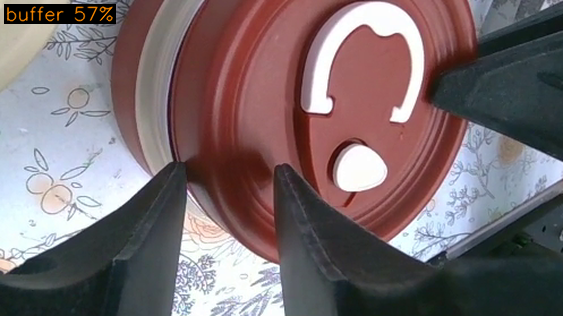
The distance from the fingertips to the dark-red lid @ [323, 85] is 1.5 inches.
